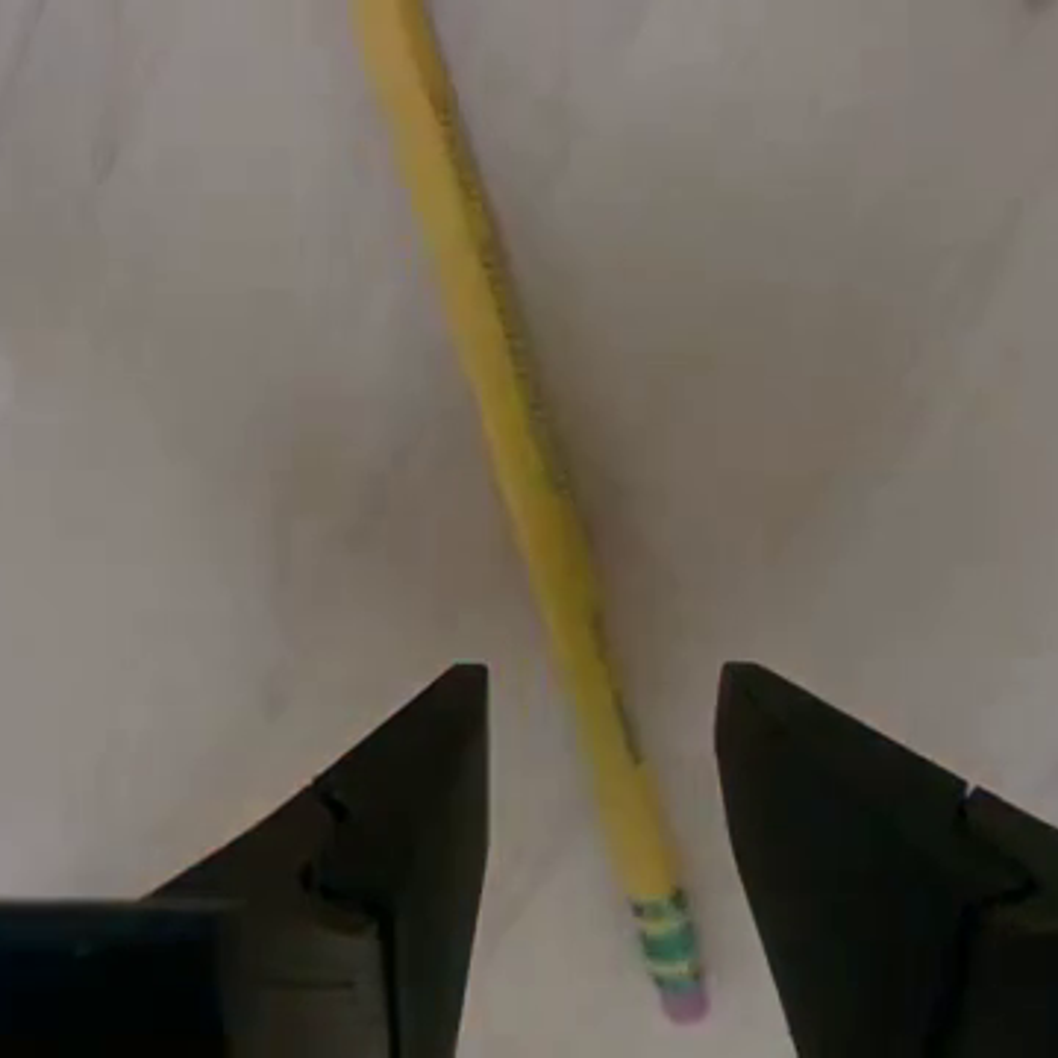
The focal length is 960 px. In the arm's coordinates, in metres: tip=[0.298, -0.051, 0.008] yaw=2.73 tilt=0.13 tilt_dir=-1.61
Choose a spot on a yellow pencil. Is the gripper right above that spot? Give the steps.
Yellow pencil: at (571, 621)
Going straight down, the gripper lands at: (574, 660)
Gap right in the image ≈ 0.000 m
Gap up in the image ≈ 0.005 m
Image right, in the arm's axes = (cos(yaw), sin(yaw)) = (cos(2.73), sin(2.73)) = (-0.916, 0.400)
Image up, in the arm's axes = (-sin(yaw), cos(yaw)) = (-0.400, -0.916)
Move = gap right * image right + gap up * image up = 0.000 * (-0.916, 0.400) + 0.005 * (-0.400, -0.916) = (-0.002, -0.005) m
Target = tip + move = (0.298, -0.051) + (-0.002, -0.005) = (0.296, -0.056) m
Distance to move = sqrt((-0.002)^2 + (-0.005)^2) = 0.005 m
Lined up (within 0.02 m)? 0.005 < 0.02, so yes
